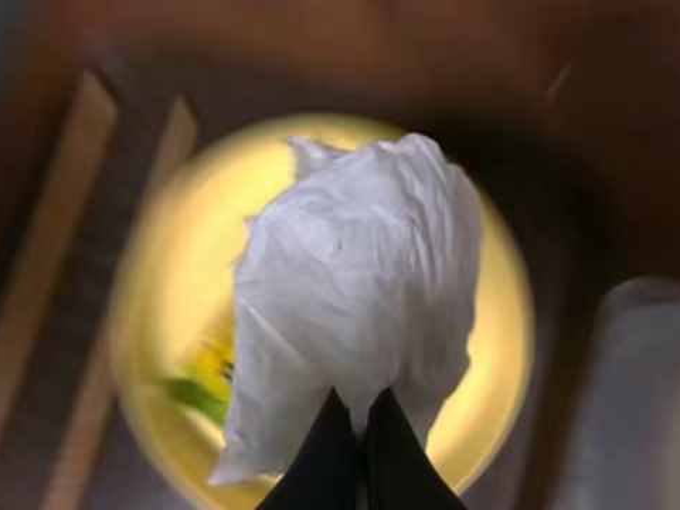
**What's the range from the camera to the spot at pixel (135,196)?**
The depth is 0.247 metres.

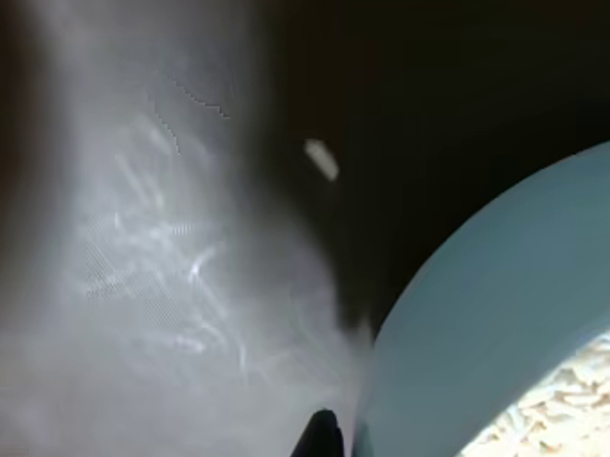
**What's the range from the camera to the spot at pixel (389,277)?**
The depth is 0.101 metres.

